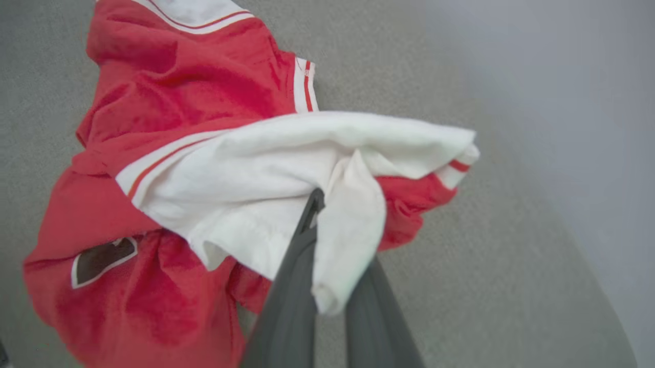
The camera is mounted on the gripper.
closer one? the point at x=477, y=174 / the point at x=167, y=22 The point at x=167, y=22
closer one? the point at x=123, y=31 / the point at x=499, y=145 The point at x=123, y=31
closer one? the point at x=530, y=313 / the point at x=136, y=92 The point at x=136, y=92
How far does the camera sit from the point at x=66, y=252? About 14.5 centimetres
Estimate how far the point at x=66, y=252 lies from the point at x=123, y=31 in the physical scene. About 16.1 centimetres
